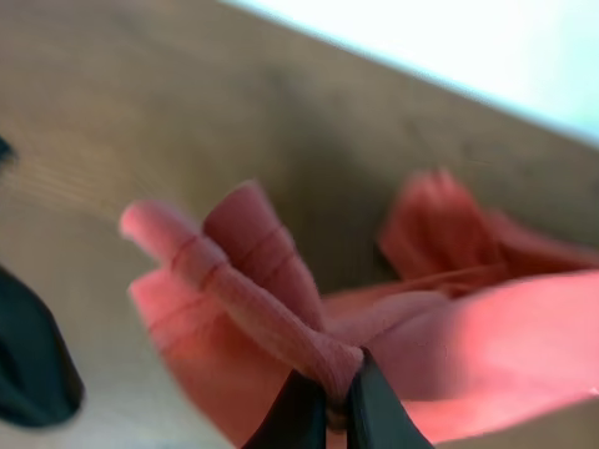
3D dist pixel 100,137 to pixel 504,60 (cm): 53.7
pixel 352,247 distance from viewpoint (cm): 48.7
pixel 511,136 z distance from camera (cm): 59.9
